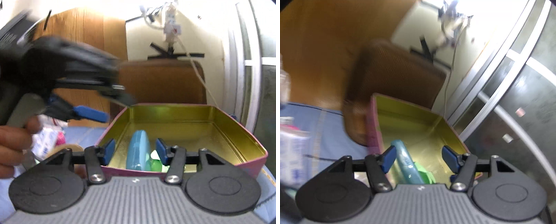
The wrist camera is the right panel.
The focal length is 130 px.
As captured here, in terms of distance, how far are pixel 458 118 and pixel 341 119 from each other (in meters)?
0.538

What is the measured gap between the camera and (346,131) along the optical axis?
287mm

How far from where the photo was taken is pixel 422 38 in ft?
1.189

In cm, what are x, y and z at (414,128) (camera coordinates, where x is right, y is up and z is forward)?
(-2.5, -4.0, 45.6)

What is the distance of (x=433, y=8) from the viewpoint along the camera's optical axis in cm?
29.2

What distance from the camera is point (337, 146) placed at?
23.7 centimetres

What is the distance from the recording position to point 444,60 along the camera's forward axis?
0.470 meters

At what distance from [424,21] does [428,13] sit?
0.115 feet

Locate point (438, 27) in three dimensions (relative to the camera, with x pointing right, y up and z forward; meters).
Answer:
(0.057, 0.303, 0.352)

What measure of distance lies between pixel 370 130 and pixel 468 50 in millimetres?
506

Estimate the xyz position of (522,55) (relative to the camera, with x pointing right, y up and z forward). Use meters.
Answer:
(0.444, 0.271, 0.375)

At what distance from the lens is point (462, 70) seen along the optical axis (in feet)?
1.808

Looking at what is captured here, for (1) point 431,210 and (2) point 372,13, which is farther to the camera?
(2) point 372,13

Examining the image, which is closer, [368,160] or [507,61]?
[368,160]

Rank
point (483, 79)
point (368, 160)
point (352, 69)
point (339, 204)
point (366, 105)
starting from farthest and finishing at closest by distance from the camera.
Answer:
point (483, 79) → point (366, 105) → point (352, 69) → point (368, 160) → point (339, 204)

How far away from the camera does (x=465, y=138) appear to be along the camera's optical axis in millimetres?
554

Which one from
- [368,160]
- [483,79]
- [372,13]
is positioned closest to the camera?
[368,160]

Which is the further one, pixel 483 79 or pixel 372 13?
pixel 483 79

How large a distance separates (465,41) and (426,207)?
56.7 cm

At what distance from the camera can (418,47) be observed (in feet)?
1.247

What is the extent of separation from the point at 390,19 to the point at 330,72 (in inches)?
9.07

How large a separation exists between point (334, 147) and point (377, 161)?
0.712ft

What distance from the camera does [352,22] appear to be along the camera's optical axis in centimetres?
23.0
